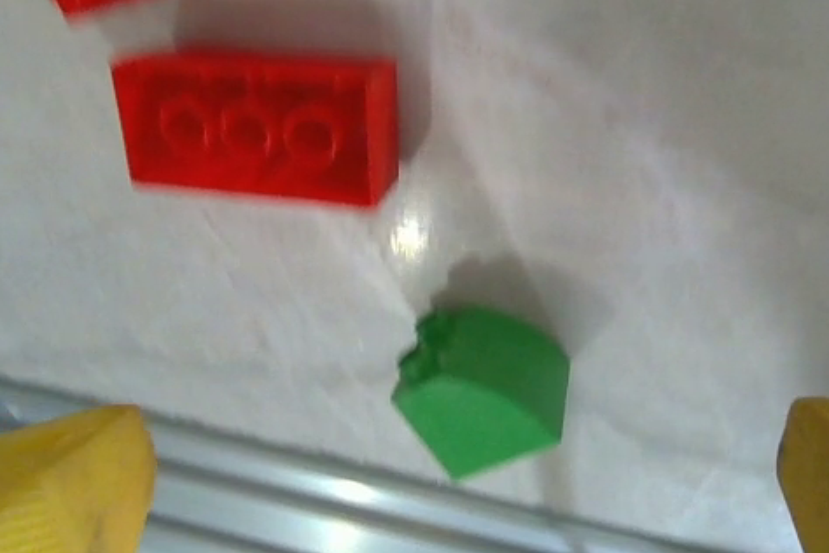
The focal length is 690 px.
If the image were wrongly displayed as its mirror image, which way would one look from the small green plastic brick at <480, 392> to find the small red plastic brick at <299, 126>, left or right?
=> right
If the small red plastic brick at <299, 126> and the small green plastic brick at <480, 392> were accidentally swapped, on which side of the small red plastic brick at <299, 126> would the small green plastic brick at <480, 392> then be, right or left?
=> left
